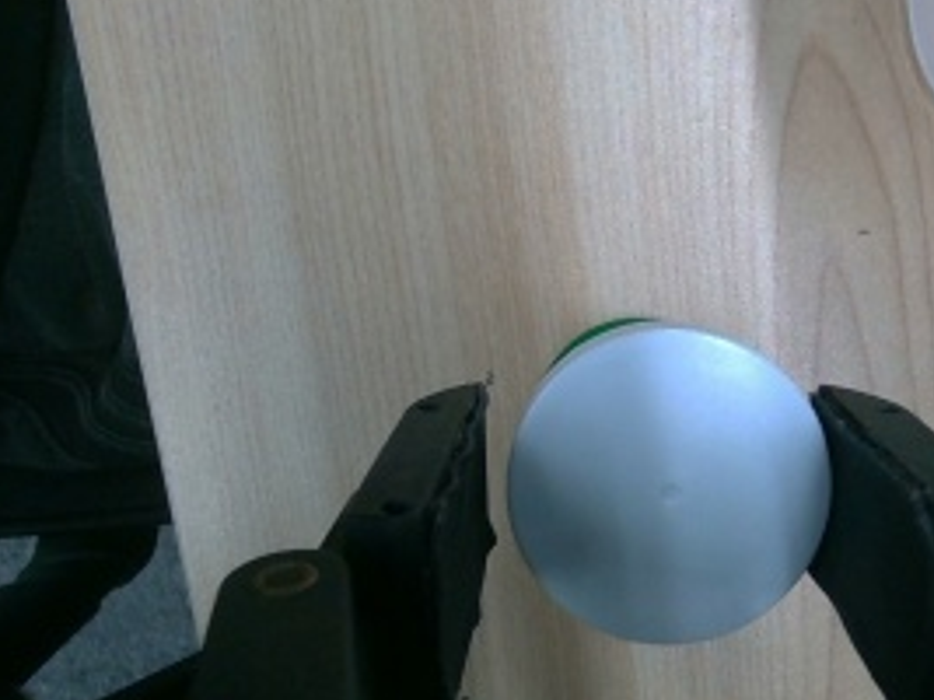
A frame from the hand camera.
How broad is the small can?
Probably around 38mm.

